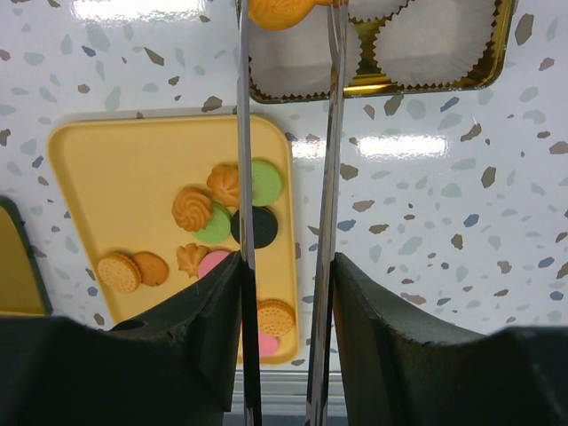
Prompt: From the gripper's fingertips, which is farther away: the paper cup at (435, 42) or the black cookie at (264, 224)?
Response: the paper cup

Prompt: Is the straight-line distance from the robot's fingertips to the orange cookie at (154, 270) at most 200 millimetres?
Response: no

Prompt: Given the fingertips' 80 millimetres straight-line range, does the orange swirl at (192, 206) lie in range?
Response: no

